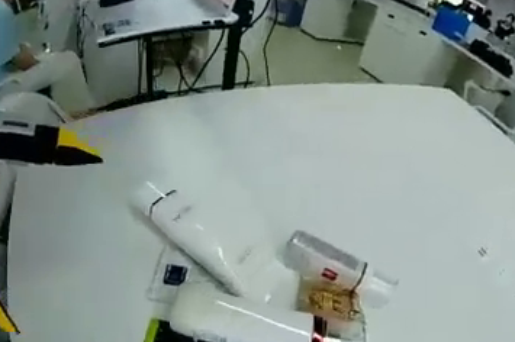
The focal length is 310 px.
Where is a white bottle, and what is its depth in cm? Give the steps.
Pixel: (311, 255)
Opposite edges: (286, 245), (389, 296)
Apparent size = √((389 − 286)² + (296 − 245)²) = 115 px
Real size ≈ 11.8 cm
Depth = focal length × real size / apparent size = 310 × 11.8 / 115 = 31.8 cm
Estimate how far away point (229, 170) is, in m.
0.397
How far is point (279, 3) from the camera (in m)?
3.051
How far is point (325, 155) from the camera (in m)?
0.467
